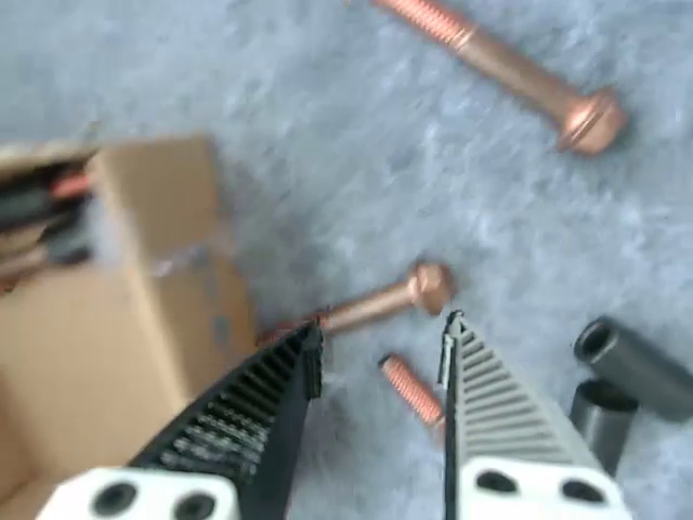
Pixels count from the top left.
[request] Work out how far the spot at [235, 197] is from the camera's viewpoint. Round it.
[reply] 0.17 meters
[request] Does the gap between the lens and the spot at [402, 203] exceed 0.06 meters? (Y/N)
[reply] Y
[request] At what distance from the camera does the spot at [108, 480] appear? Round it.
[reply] 0.07 meters
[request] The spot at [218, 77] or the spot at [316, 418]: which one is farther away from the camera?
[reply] The spot at [316, 418]
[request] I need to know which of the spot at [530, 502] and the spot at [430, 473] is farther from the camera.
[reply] The spot at [430, 473]
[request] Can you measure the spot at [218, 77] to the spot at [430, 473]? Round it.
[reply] 0.16 meters
